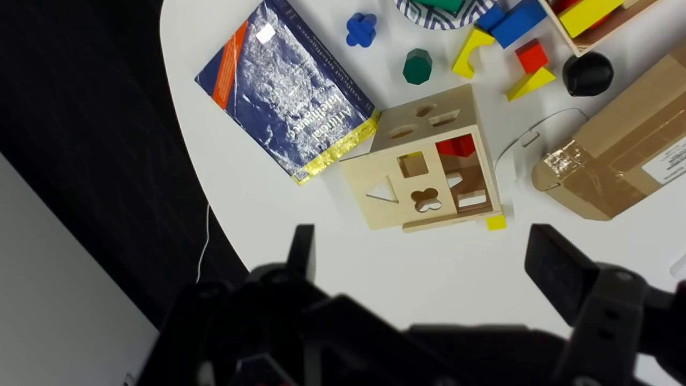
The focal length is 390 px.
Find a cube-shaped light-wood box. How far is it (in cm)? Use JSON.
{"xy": [435, 176], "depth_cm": 52.8}
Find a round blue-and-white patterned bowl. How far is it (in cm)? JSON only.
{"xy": [440, 22], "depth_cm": 50.8}
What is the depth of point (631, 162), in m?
0.539
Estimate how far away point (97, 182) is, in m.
1.868
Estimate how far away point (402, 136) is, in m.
0.514
